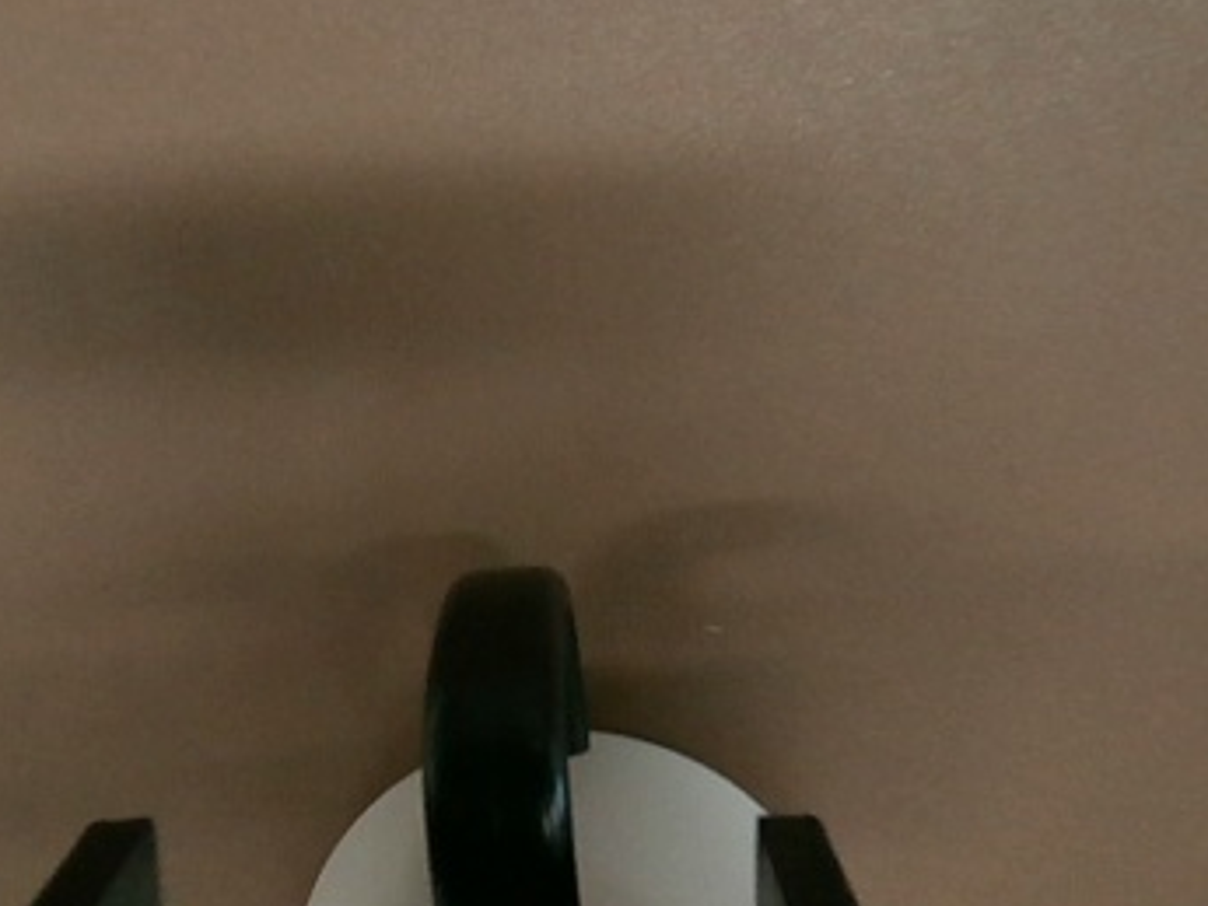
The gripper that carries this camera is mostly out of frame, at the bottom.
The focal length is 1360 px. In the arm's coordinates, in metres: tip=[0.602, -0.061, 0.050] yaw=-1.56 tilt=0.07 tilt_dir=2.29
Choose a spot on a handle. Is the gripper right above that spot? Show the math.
Handle: pixel (509, 711)
Spot straight below the gripper: (455, 869)
Gap right in the image ≈ 0.008 m
Gap up in the image ≈ 0.025 m
Image right, in the arm's axes = (cos(yaw), sin(yaw)) = (cos(-1.56), sin(-1.56)) = (0.011, -1.000)
Image up, in the arm's axes = (-sin(yaw), cos(yaw)) = (1.000, 0.011)
Move = gap right × image right + gap up × image up = 0.008 × (0.011, -1.000) + 0.025 × (1.000, 0.011) = (0.025, -0.008) m
Target = tip + move = (0.602, -0.061) + (0.025, -0.008) = (0.627, -0.069) m
Distance to move = √(0.025² + (-0.008)²) = 0.026 m
Lined up (within 0.02 m)? 0.026 ≥ 0.02, so no
